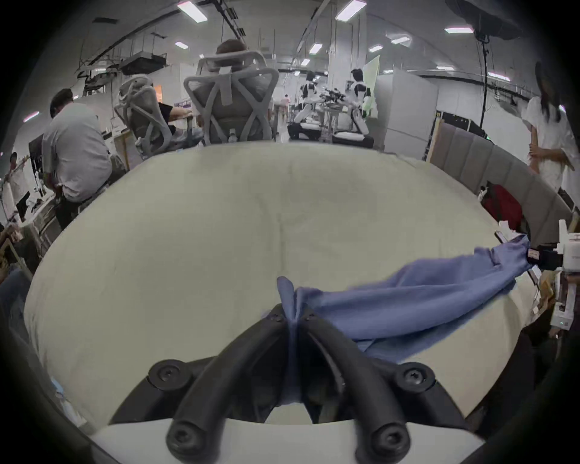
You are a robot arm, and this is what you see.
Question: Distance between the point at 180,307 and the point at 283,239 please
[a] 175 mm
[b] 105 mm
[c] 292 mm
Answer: a

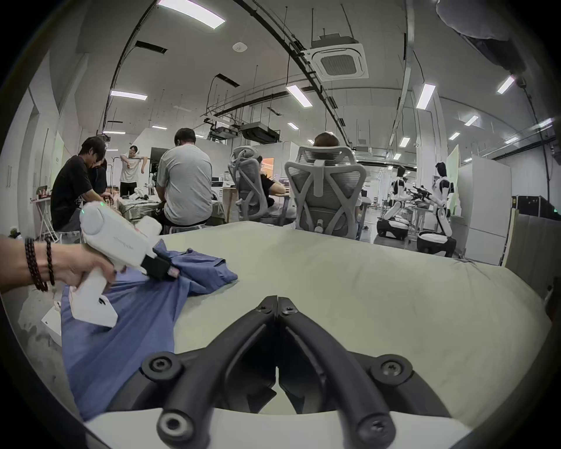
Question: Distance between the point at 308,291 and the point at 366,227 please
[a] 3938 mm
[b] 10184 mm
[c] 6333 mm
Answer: a

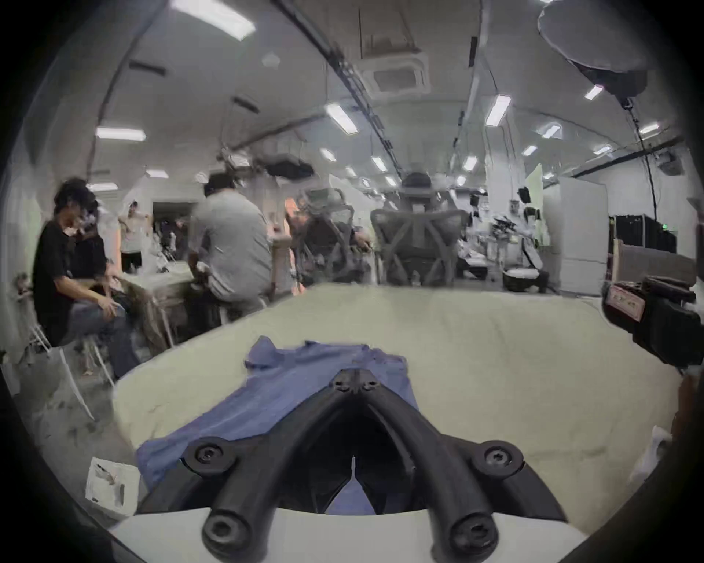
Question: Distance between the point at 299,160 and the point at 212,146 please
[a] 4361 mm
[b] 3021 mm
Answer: b

